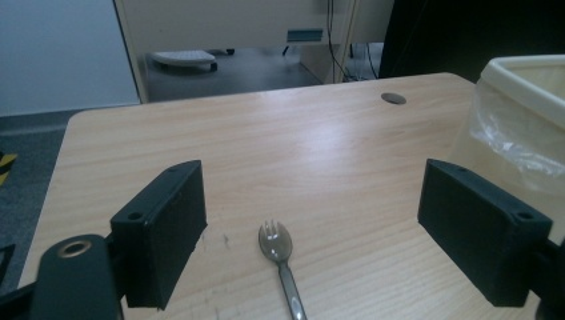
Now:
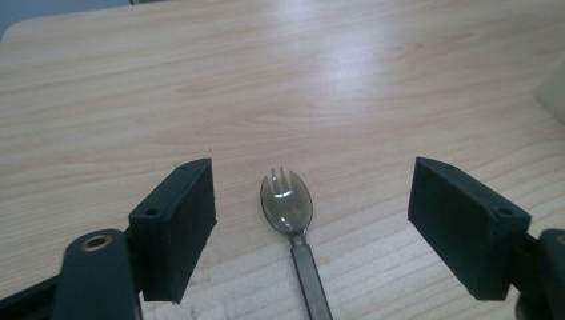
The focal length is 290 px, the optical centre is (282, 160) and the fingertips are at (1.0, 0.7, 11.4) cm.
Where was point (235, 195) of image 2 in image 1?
[241, 238]
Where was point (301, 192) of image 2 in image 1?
[285, 236]
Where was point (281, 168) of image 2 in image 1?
[272, 220]
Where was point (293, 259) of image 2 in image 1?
[279, 277]
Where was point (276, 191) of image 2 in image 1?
[268, 234]
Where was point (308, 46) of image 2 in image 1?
[289, 137]
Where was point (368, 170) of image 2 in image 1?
[329, 223]
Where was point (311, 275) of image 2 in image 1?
[291, 286]
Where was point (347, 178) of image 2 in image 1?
[315, 228]
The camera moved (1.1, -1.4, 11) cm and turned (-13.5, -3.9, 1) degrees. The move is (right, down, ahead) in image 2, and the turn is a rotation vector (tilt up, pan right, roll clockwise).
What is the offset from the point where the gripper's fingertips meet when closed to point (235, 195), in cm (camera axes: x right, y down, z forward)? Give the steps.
In image 1: (241, 238)
Lens distortion: small
Corrected for the turn = (241, 238) rotated by (13.5, 3.9, -1) degrees = (263, 168)
Parallax in x = 263 − 235 = 28 px
Pixels from centre = 263 − 282 = -19 px
Depth = (focal length × move right − pixels from centre × move ahead) / parallax = (290 × 1.1 − (-19) × 11) / 28 = (319 − (-209)) / 28 = 528 / 28 = 18.9 cm
Right of the camera = (x − centre x) × depth / focal length = (235 − 282) × 18.9 / 290 = -3.1 cm
Down from the camera = (y − centre y) × depth / focal length = (195 − 160) × 18.9 / 290 = 2.3 cm
From the fingertips = (right, down, depth) − fingertips = (-3.1, 2.3, 18.9) − (1.0, 0.7, 11.4) = (-4.1, 1.6, 7.5) cm
Between the fingers? no
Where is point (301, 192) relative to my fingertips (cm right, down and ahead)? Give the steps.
In image 1: (285, 236)
Lens distortion: small
Corrected for the turn = (285, 236) rotated by (13.5, 3.9, -1) degrees = (305, 166)
Parallax in y = 166 − 192 = -26 px
Pixels from centre = 166 − 160 = 6 px
Depth = (focal length × move down − pixels from centre × move ahead) / parallax = (290 × (-1.4) − 6 × 11) / (-26) = (-406 − 66) / (-26) = -472 / (-26) = 18.2 cm
Right of the camera = (x − centre x) × depth / focal length = (301 − 282) × 18.2 / 290 = 1.2 cm
Down from the camera = (y − centre y) × depth / focal length = (192 − 160) × 18.2 / 290 = 2.0 cm
From the fingertips = (right, down, depth) − fingertips = (1.2, 2.0, 18.2) − (1.0, 0.7, 11.4) = (0.2, 1.3, 6.8) cm
Between the fingers? no
